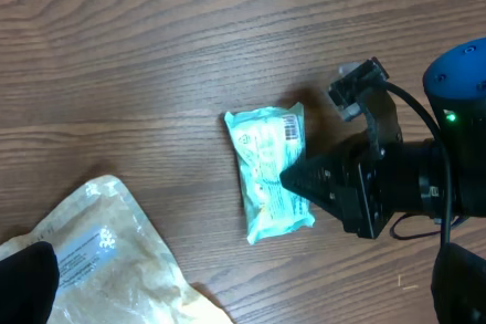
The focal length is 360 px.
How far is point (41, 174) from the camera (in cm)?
33.3
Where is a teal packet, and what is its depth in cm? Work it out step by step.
Position in the image: (265, 129)
Edge pixels: (263, 109), (281, 233)
Span in pixels = √((281 - 263)² + (233 - 109)²) = 125 px
Real span ≈ 12.7 cm
Depth = focal length · real span / span in pixels = 360 · 12.7 / 125 = 36.6 cm
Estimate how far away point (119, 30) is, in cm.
34.3
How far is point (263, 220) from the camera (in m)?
0.35
